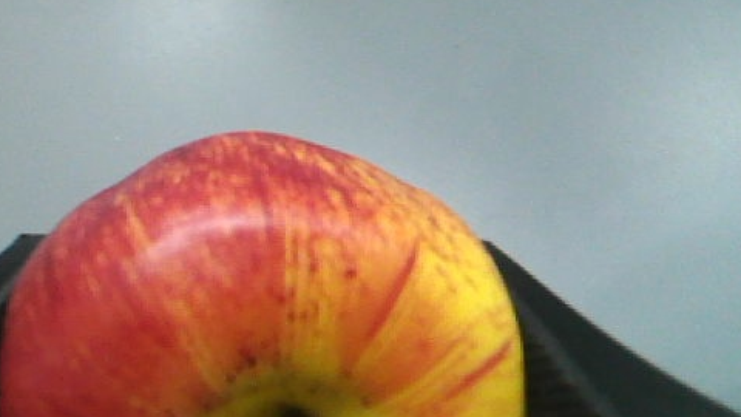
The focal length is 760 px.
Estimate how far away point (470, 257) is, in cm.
10.1
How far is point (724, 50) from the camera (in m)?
1.249
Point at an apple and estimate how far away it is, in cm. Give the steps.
Position in the image: (261, 297)
Endpoints: (8, 315), (514, 315)
Size in the image = 514 - 8 = 506 px
True size ~ 6.5 cm
Distance from the camera = focal length * true size / size in the image = 760 * 6.5 / 506 = 9.8 cm
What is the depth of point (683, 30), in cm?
127.5
